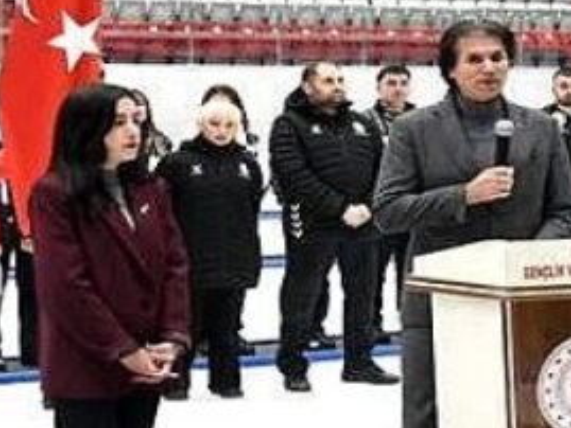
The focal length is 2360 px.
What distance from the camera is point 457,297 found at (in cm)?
544

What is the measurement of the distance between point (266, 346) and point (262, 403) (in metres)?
1.99

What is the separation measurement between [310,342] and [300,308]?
103cm

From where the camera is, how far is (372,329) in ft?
34.9

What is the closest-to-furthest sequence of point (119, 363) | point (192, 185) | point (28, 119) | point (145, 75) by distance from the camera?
1. point (119, 363)
2. point (28, 119)
3. point (192, 185)
4. point (145, 75)

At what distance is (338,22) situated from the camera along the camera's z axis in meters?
23.1

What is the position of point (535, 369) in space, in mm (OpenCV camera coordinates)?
(564, 351, 5297)

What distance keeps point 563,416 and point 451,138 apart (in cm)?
83

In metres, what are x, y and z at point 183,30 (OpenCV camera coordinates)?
(-0.92, -1.66, 21.47)

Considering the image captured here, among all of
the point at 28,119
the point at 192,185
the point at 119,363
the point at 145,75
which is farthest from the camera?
the point at 145,75

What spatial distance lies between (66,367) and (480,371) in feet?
3.08

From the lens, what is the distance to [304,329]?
404 inches

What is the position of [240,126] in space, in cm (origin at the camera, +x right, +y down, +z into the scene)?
(-19, -37, 1007)

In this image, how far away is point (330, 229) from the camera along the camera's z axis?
401 inches

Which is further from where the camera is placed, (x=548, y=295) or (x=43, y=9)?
(x=43, y=9)

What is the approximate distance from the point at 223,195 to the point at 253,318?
333 centimetres

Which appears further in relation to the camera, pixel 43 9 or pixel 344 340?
pixel 344 340

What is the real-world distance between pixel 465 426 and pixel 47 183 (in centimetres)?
111

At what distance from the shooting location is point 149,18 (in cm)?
2175

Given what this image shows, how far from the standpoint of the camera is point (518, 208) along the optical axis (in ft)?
19.0

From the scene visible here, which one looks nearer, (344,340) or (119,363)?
(119,363)

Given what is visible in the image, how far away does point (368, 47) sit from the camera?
22168 millimetres

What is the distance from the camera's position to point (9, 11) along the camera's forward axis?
19.9 meters
